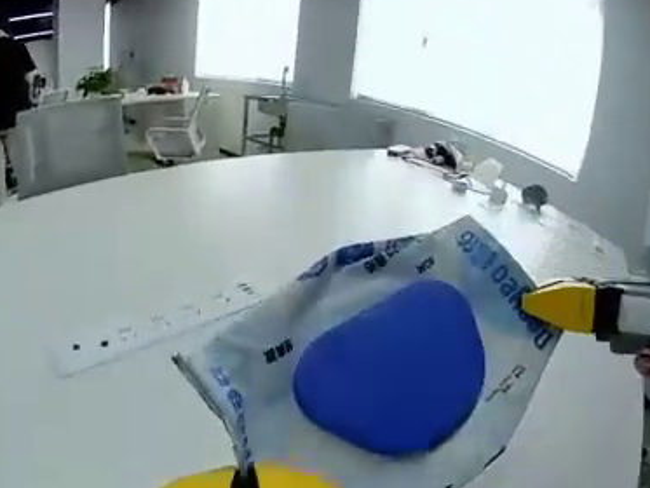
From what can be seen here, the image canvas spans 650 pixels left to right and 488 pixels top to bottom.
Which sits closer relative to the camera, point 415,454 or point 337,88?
point 415,454

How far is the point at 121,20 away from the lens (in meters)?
4.85

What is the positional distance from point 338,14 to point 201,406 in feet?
9.92

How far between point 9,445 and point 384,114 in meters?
2.74

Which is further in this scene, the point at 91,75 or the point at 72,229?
the point at 91,75

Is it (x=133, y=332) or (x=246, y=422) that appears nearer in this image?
(x=246, y=422)

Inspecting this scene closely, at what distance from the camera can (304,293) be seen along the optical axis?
0.18 metres

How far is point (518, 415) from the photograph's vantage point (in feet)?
0.54

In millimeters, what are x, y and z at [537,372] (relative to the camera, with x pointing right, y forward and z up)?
(128, 180, -66)

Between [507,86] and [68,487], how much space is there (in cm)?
255.2

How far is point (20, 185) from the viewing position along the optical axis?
1.04 meters

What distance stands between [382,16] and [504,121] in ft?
3.82

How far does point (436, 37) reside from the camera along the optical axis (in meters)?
2.17

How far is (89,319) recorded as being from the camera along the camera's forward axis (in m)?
0.36

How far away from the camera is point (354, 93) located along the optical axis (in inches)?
107.13

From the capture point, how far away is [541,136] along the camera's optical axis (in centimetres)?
191.5

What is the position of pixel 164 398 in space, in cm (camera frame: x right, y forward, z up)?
(-14.4, 29.2, -14.0)
